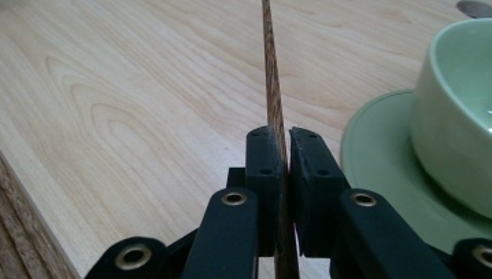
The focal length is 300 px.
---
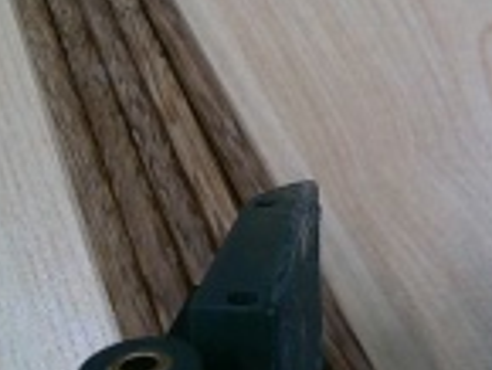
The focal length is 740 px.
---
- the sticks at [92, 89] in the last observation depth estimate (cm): 15.1
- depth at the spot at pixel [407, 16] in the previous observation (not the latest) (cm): 31.2
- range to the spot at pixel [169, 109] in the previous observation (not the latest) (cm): 21.1
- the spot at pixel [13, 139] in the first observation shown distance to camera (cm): 19.1
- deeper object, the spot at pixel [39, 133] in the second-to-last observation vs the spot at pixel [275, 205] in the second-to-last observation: spot at pixel [39, 133] in the second-to-last observation
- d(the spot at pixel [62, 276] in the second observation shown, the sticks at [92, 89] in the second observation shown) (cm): 3.8
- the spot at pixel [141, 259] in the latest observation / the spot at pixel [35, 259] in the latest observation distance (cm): 2.1
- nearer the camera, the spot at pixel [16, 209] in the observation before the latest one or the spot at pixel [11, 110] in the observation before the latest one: spot at pixel [16, 209] in the observation before the latest one
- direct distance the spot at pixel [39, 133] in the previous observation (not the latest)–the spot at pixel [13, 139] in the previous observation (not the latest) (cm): 1.5
